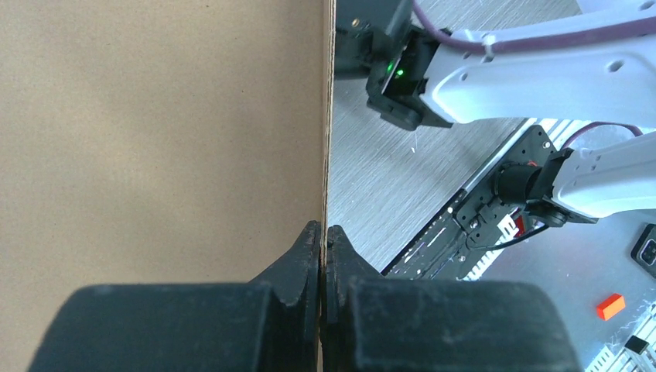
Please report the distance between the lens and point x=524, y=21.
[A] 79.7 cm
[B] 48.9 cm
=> [B] 48.9 cm
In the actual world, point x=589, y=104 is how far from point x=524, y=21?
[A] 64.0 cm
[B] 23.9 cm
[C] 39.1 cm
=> [C] 39.1 cm
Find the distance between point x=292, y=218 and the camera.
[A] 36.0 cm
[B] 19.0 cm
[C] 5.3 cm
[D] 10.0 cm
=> [B] 19.0 cm
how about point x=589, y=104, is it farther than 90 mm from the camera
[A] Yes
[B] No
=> [A] Yes
